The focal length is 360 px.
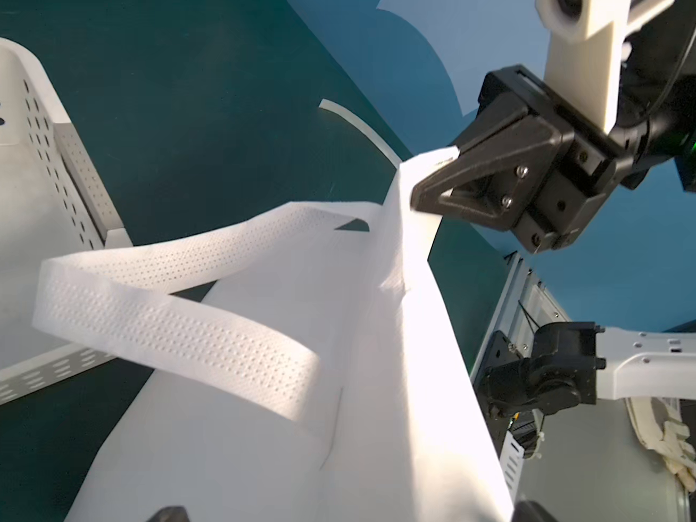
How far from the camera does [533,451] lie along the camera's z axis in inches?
18.57

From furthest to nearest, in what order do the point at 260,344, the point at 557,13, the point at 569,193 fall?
the point at 569,193, the point at 557,13, the point at 260,344

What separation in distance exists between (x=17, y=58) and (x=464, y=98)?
1.713 feet

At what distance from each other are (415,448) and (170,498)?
0.166 metres

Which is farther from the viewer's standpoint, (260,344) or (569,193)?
(569,193)

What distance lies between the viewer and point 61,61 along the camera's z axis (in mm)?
362

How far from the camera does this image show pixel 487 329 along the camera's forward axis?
0.539m

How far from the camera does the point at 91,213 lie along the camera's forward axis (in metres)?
0.247

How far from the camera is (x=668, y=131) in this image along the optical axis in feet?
0.748

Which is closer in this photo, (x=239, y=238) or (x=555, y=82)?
(x=239, y=238)

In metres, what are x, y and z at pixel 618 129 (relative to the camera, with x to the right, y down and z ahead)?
(0.154, -0.069, 0.209)

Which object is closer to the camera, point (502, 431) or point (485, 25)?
point (502, 431)

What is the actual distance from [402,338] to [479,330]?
0.451 metres

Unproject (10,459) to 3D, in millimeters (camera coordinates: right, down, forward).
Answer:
(-219, 120, 223)

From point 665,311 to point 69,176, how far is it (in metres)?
0.851

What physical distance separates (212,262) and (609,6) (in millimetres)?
208

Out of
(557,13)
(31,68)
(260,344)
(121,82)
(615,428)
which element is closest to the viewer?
(260,344)

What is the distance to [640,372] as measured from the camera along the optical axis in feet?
1.159

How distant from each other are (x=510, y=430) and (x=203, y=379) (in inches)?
18.29

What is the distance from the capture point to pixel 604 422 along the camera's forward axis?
0.606 metres

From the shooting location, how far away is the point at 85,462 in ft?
0.790

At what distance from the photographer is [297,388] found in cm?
11.8

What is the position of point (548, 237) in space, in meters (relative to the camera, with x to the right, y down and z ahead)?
(0.126, -0.013, 0.224)
